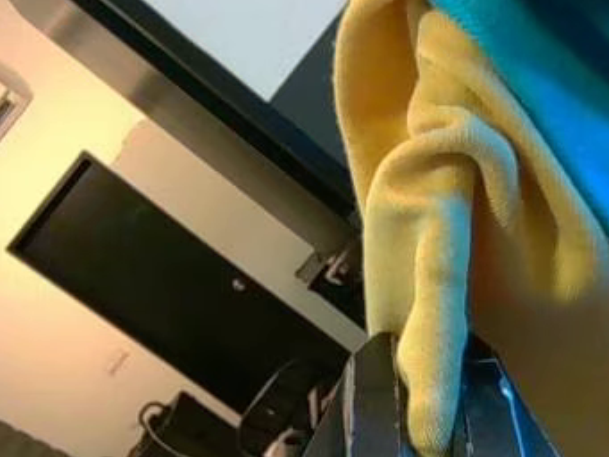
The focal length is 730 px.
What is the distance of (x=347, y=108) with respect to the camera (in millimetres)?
106

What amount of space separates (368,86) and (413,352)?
40 millimetres

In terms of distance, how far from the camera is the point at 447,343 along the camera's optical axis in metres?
0.081

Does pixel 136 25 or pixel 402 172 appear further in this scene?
pixel 136 25

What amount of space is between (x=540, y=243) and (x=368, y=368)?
27 mm

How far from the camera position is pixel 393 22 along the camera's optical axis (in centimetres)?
9.8

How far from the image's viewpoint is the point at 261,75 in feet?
3.346

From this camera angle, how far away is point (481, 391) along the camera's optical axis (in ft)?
0.267

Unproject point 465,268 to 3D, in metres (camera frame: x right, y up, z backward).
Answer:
(0.019, -0.005, -0.085)

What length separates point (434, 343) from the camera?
8.1 cm

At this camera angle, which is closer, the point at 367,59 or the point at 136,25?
the point at 367,59

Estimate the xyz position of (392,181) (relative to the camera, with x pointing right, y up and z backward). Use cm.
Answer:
(1.1, 0.6, -9.1)

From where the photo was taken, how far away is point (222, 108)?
3.393ft

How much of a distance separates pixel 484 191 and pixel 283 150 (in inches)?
37.22

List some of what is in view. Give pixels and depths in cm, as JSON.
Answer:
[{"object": "jacket", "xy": [434, 238], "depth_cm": 8.6}]

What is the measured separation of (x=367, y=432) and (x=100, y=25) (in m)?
1.076

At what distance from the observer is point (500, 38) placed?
0.330 ft

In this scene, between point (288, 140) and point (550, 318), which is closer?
point (550, 318)
